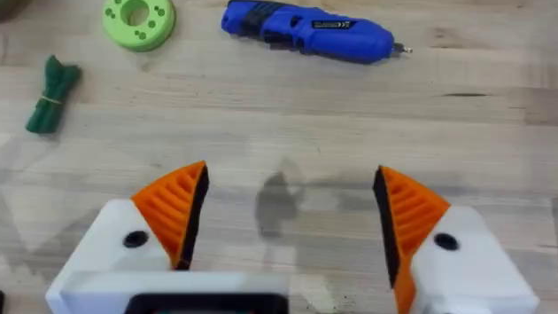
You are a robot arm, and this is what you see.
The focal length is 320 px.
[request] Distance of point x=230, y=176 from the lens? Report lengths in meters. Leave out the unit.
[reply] 0.403
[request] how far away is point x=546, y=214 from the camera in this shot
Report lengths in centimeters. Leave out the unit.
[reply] 36.9
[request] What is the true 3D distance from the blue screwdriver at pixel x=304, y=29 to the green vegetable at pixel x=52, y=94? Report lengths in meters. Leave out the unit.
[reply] 0.325
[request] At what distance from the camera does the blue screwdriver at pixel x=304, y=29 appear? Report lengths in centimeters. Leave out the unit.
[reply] 36.7
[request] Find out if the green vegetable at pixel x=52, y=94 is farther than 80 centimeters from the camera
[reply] no
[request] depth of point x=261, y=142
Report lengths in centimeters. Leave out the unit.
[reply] 40.4
